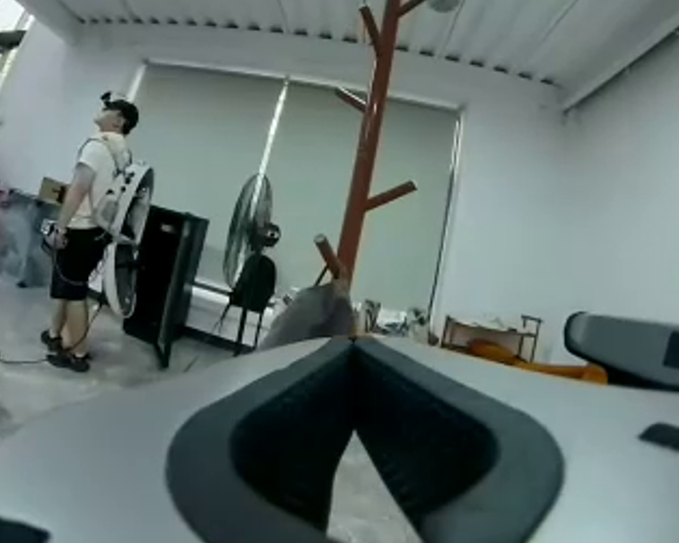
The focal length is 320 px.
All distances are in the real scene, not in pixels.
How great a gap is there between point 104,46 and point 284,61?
7.194 feet

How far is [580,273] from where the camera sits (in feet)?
7.81

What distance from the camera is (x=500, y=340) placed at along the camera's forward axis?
2.49 m

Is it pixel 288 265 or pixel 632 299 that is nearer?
pixel 632 299

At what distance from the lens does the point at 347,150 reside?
9.143ft

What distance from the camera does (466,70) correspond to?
2.43m

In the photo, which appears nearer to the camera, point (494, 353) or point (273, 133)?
point (494, 353)

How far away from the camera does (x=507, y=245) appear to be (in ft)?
8.55

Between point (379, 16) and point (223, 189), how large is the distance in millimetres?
2032

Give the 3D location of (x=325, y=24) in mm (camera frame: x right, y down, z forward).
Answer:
(-136, -2057, 2230)

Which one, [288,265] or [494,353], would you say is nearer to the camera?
[494,353]

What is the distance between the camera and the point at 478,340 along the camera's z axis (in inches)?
97.15

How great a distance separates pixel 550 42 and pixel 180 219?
10.520ft

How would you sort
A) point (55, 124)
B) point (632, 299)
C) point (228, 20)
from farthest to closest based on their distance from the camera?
point (55, 124) → point (228, 20) → point (632, 299)

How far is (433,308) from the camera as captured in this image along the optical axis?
2796 mm

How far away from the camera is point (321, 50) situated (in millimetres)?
2490

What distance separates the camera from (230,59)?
2.56 m

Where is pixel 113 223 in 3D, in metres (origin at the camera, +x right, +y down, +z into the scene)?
(-1.203, -0.195, 1.548)

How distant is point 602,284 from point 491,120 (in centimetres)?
165.1

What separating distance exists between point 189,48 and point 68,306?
8.467 ft

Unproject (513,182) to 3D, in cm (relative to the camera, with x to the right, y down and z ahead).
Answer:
(151.8, -71.0, 254.5)

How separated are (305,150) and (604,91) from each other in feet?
8.93

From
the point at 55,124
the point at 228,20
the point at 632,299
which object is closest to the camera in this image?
the point at 632,299
